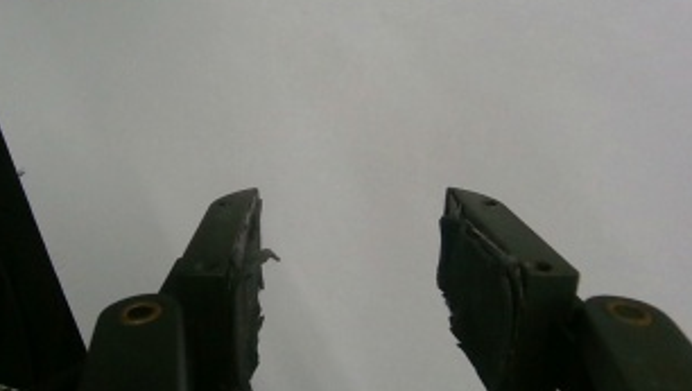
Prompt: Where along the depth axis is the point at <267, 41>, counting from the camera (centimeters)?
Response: 25.2 centimeters

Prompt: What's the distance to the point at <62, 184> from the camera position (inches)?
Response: 8.8 inches

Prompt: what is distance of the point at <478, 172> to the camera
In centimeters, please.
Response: 23.2 centimeters

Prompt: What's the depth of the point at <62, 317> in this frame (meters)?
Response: 0.271 meters

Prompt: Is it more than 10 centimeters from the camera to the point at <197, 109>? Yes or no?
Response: yes

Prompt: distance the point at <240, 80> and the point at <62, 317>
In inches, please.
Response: 6.8 inches

